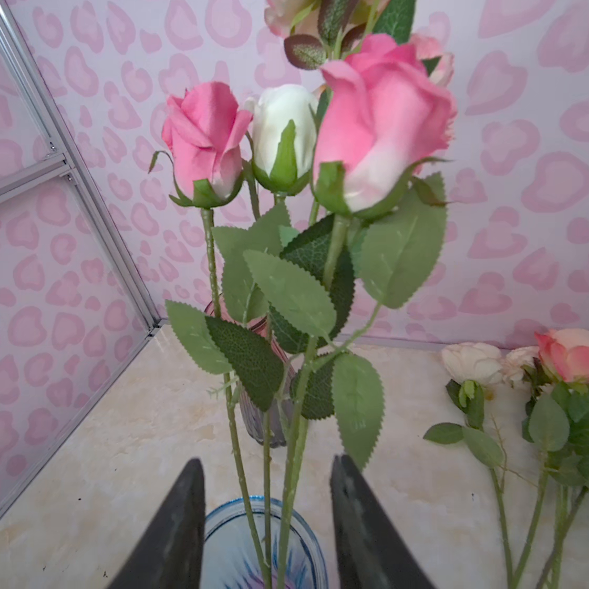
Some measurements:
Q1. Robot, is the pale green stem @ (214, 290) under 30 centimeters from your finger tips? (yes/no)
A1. yes

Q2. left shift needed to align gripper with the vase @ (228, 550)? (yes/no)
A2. yes

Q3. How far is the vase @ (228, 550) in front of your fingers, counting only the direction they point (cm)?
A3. 7.4 centimeters

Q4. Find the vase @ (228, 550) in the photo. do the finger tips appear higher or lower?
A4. higher

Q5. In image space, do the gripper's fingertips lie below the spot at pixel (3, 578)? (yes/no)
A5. no

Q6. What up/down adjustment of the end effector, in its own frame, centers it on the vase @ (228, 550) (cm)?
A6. down: 17.8 centimeters

